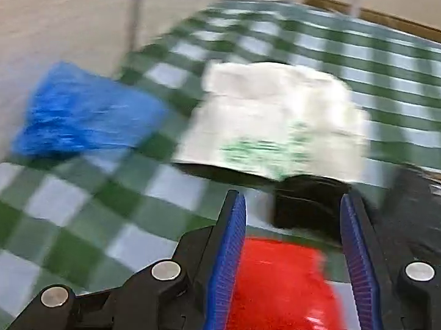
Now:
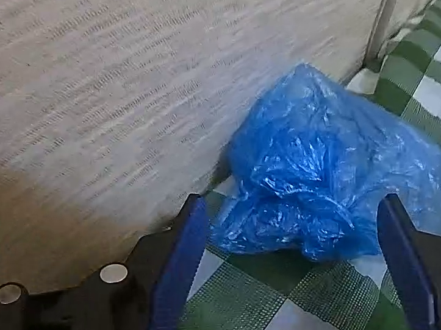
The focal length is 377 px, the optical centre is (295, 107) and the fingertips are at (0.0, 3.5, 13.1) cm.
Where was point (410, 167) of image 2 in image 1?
[118, 106]
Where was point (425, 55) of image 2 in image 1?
[164, 50]
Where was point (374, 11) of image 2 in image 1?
[125, 27]
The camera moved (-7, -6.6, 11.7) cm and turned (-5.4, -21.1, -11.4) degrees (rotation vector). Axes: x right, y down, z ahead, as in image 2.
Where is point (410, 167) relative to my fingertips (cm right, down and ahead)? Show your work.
Same point in image 1: (118, 106)
Lens distortion: too large to triangulate
Depth by eye ~ 16.2 cm
Right of the camera ~ 5.2 cm
Down from the camera ~ 2.7 cm
Offset = (right, down, depth) - fingertips = (5.2, 2.7, 16.2) - (0.0, 3.5, 13.1) = (5.2, -0.8, 3.1) cm
If I closed now, would that point be between the fingertips? no
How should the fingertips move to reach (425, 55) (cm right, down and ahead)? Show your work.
Same point in image 1: (164, 50)
Lens distortion: too large to triangulate
Depth by eye ~ 25.5 cm
Right of the camera ~ 9.3 cm
Down from the camera ~ -3.7 cm
Offset = (right, down, depth) - fingertips = (9.3, -3.7, 25.5) - (0.0, 3.5, 13.1) = (9.3, -7.2, 12.4) cm
If I closed now, would that point be between the fingertips? no
